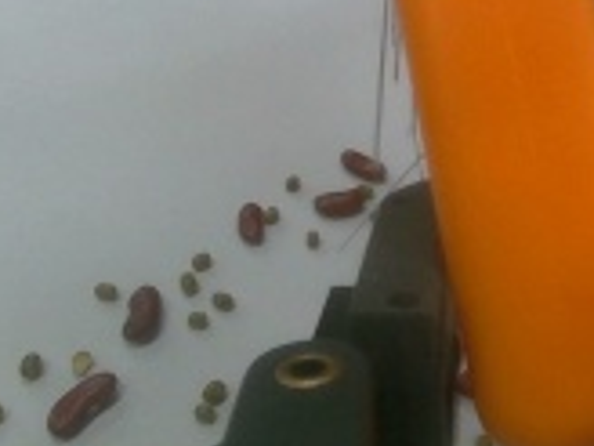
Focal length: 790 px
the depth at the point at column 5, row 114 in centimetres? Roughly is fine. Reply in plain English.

From the lens, the point at column 5, row 114 is about 27 centimeters away.

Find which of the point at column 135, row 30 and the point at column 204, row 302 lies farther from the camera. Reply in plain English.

Between the point at column 135, row 30 and the point at column 204, row 302, the more distant from the lens is the point at column 135, row 30.

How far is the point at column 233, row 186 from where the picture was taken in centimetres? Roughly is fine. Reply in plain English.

The picture puts the point at column 233, row 186 at a depth of 25 centimeters.

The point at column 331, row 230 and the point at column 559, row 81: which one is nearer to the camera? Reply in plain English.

Comparing the point at column 331, row 230 with the point at column 559, row 81, the nearer to the camera is the point at column 559, row 81.

